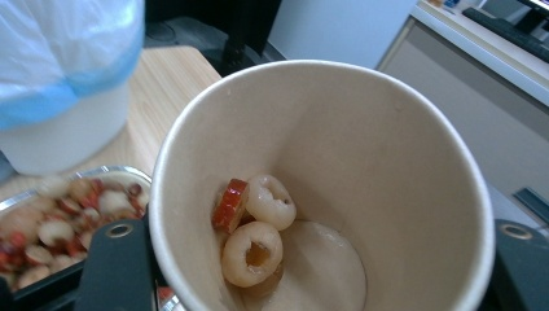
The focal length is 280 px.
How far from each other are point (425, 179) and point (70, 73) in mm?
311

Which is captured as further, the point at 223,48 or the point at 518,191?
the point at 223,48

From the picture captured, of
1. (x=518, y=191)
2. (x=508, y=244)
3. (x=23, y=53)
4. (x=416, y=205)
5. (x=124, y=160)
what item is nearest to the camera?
(x=508, y=244)

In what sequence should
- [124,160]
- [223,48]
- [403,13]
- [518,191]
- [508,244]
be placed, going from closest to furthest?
[508,244], [124,160], [518,191], [403,13], [223,48]

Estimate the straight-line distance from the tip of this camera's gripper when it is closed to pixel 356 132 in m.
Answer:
0.030

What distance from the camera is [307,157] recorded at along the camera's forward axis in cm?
14.3

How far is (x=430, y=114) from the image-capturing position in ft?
0.270

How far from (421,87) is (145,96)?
1218 mm

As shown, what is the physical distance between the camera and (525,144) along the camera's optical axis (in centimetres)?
105.5

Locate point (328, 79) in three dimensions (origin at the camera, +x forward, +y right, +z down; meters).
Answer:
(0.103, 0.020, -0.028)

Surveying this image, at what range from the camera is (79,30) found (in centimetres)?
24.7

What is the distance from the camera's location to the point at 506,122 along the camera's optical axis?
3.538 feet

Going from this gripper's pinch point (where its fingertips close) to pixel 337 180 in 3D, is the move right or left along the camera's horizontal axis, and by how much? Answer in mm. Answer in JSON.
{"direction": "right", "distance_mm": 23}

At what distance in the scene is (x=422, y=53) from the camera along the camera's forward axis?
1241mm

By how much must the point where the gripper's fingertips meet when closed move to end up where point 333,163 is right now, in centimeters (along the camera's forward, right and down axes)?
(2.5, 2.0, -0.2)

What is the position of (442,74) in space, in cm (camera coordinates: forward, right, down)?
(120.5, 72.6, -34.8)

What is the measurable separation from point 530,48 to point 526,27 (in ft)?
0.964

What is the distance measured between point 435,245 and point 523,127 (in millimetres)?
1320

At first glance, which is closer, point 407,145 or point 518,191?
point 407,145

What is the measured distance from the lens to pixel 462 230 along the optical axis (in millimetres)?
68

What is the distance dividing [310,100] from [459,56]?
131.8 centimetres

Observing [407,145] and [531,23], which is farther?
[531,23]

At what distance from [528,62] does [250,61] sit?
4.502ft

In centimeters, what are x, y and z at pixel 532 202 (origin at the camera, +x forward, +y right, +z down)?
(109.4, 101.4, 18.6)

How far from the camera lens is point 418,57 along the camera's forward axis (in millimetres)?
1258

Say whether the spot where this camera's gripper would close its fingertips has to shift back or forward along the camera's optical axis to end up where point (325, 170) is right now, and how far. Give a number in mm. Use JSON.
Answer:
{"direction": "forward", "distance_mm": 32}

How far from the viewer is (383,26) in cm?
132.3
